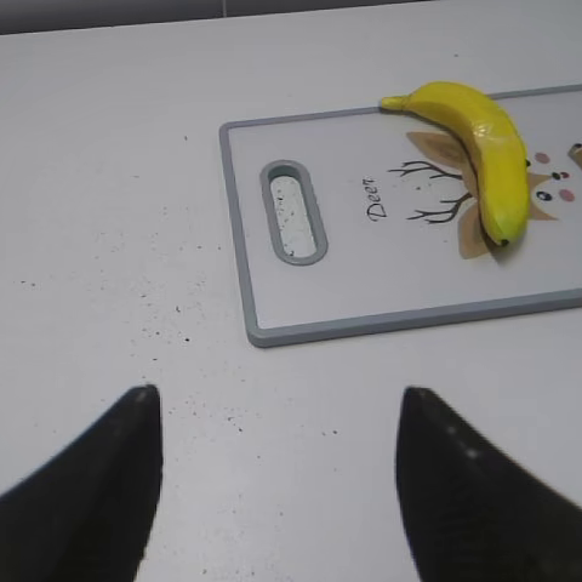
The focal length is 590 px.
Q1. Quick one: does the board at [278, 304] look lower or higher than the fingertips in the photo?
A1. higher

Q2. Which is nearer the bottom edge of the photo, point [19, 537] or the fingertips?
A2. point [19, 537]

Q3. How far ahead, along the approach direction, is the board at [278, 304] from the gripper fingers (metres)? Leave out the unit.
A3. 0.257

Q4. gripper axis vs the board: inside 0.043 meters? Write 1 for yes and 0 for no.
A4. 0

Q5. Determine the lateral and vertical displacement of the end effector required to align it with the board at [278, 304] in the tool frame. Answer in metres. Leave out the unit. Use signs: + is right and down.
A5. [0.002, 0.083]

